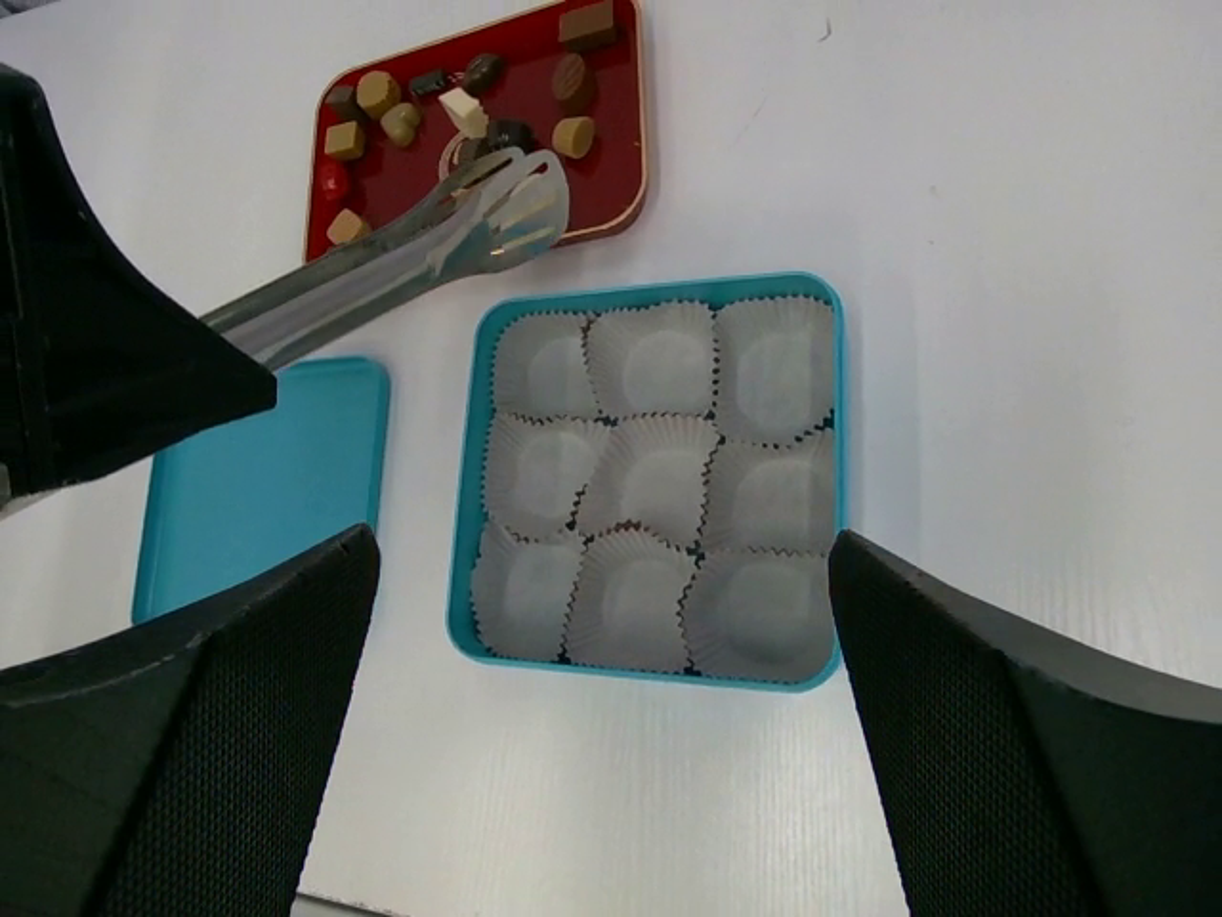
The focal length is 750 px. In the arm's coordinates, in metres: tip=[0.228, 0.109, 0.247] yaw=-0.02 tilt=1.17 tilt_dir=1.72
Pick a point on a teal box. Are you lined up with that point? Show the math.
Teal box: at (722, 291)
Spot straight below the gripper: (781, 611)
Offset right in the image ≈ -0.014 m
Offset up in the image ≈ 0.150 m
Image right, in the arm's axes = (cos(yaw), sin(yaw)) = (cos(-0.02), sin(-0.02)) = (1.000, -0.020)
Image up, in the arm's axes = (-sin(yaw), cos(yaw)) = (0.020, 1.000)
Move = offset right · image right + offset up · image up = -0.014 · (1.000, -0.020) + 0.150 · (0.020, 1.000) = (-0.011, 0.150) m
Target = tip + move = (0.228, 0.109) + (-0.011, 0.150) = (0.217, 0.259) m
Distance to move = √((-0.011)² + 0.150²) = 0.150 m
Lined up (within 0.02 m)? 0.150 ≥ 0.02, so no
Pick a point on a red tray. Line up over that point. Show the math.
Red tray: at (392, 176)
Spot straight below the gripper: (781, 611)
Offset right in the image ≈ -0.245 m
Offset up in the image ≈ 0.293 m
Image right, in the arm's axes = (cos(yaw), sin(yaw)) = (cos(-0.02), sin(-0.02)) = (1.000, -0.020)
Image up, in the arm's axes = (-sin(yaw), cos(yaw)) = (0.020, 1.000)
Move = offset right · image right + offset up · image up = -0.245 · (1.000, -0.020) + 0.293 · (0.020, 1.000) = (-0.239, 0.298) m
Target = tip + move = (0.228, 0.109) + (-0.239, 0.298) = (-0.011, 0.407) m
Distance to move = √((-0.239)² + 0.298²) = 0.382 m
Lined up to begin with (within 0.02 m)? 0.382 ≥ 0.02, so no
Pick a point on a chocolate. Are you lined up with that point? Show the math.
Chocolate: at (575, 85)
Spot straight below the gripper: (781, 611)
Offset right in the image ≈ -0.102 m
Offset up in the image ≈ 0.311 m
Image right, in the arm's axes = (cos(yaw), sin(yaw)) = (cos(-0.02), sin(-0.02)) = (1.000, -0.020)
Image up, in the arm's axes = (-sin(yaw), cos(yaw)) = (0.020, 1.000)
Move = offset right · image right + offset up · image up = -0.102 · (1.000, -0.020) + 0.311 · (0.020, 1.000) = (-0.096, 0.313) m
Target = tip + move = (0.228, 0.109) + (-0.096, 0.313) = (0.132, 0.422) m
Distance to move = √((-0.096)² + 0.313²) = 0.327 m
Lined up (within 0.02 m)? 0.327 ≥ 0.02, so no
